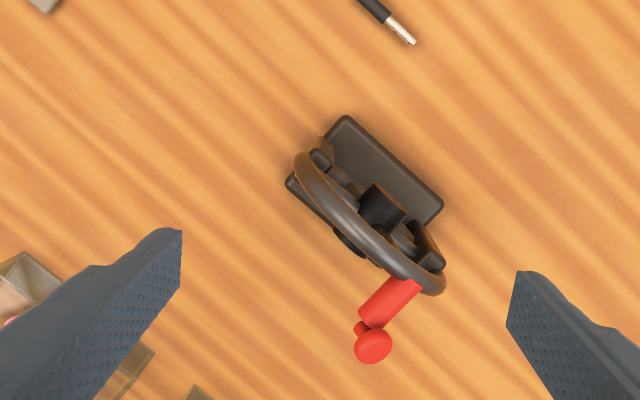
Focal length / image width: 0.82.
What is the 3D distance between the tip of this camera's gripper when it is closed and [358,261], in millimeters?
199

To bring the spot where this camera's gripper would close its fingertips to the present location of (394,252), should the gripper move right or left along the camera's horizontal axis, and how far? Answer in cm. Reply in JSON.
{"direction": "right", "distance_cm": 2.6}

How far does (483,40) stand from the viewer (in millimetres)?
365

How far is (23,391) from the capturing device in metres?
0.101

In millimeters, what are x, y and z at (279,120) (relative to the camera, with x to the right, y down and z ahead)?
(-29, -58, 382)

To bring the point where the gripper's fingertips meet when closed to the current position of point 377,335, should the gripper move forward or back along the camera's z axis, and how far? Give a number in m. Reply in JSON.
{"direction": "forward", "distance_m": 0.051}

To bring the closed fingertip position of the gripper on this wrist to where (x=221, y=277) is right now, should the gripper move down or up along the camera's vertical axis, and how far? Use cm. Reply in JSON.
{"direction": "down", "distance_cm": 3.0}

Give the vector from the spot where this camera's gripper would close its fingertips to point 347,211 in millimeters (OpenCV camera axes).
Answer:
(3, -25, 49)

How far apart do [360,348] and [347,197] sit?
3.27 inches

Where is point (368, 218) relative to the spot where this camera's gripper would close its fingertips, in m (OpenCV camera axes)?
(0.017, -0.020, 0.089)

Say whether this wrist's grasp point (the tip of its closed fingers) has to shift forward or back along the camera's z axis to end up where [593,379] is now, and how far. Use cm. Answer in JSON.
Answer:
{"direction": "back", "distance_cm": 6.8}

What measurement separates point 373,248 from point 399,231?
0.326 feet

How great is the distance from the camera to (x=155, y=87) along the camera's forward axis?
38.0cm

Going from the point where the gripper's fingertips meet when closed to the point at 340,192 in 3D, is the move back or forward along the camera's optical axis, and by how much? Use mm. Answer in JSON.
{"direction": "forward", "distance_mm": 86}

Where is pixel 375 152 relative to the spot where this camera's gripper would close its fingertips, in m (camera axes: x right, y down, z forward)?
(0.029, -0.064, 0.164)

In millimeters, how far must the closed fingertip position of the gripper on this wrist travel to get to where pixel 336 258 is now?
198

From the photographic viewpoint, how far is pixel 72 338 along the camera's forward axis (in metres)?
0.120

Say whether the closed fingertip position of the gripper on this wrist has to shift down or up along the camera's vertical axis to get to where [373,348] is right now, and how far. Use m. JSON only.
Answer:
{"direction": "down", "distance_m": 0.042}

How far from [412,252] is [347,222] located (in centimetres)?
8.1

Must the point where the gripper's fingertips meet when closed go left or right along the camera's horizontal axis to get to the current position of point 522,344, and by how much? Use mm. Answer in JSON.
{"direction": "right", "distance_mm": 62}
